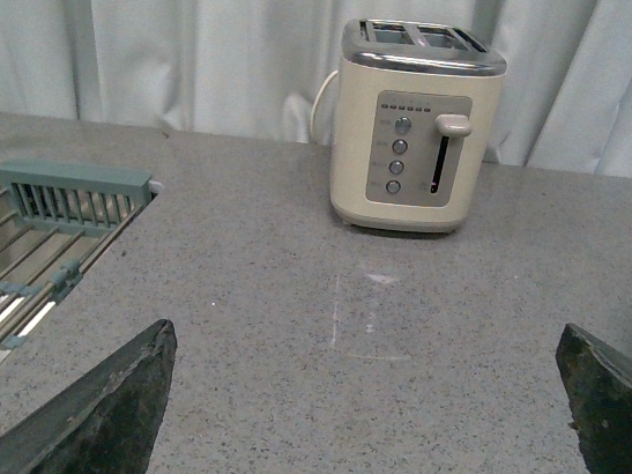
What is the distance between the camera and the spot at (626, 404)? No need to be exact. Approximately 3 inches
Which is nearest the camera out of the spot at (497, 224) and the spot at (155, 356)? The spot at (155, 356)
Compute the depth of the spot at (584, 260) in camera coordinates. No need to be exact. Approximately 19 inches
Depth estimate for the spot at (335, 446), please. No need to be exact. Approximately 11 inches
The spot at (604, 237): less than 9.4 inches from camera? Nope
